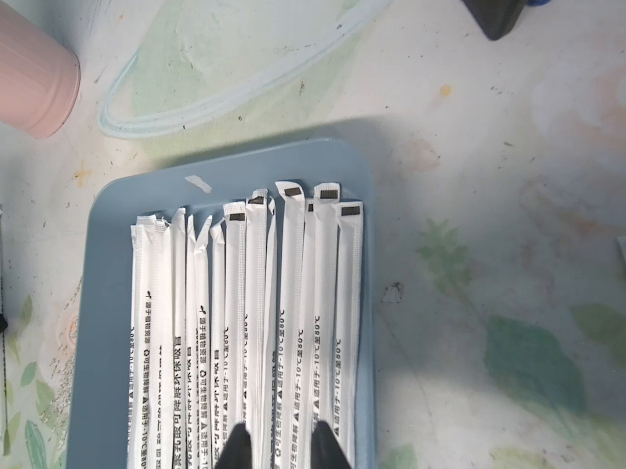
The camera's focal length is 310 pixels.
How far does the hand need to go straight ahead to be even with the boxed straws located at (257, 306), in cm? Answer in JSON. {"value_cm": 9.1}
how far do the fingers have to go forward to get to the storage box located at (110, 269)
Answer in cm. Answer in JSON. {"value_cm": 12.6}
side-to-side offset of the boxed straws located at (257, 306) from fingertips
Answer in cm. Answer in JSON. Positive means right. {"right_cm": -1.0}
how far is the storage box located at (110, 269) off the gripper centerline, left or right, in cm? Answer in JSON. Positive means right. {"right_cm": -11.5}
